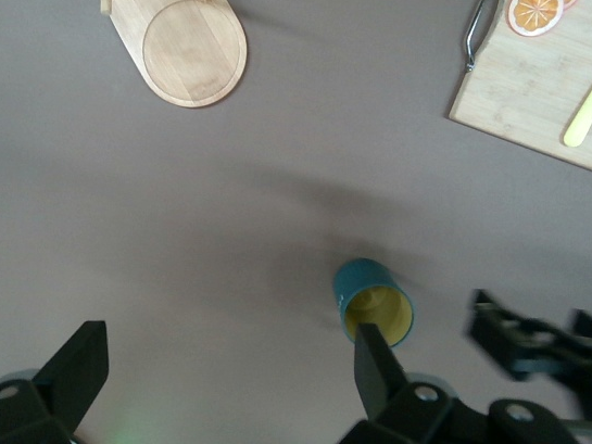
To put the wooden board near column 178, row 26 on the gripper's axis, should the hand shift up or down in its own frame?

It's up.

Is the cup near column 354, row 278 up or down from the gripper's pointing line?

Shift down.

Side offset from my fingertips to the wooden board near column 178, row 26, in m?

Should be 0.087 m to the left.

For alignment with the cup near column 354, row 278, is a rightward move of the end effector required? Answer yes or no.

yes

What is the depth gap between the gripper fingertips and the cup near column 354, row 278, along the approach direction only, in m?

0.342 m ahead.

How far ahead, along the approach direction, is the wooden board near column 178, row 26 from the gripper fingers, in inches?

14.6 in ahead.

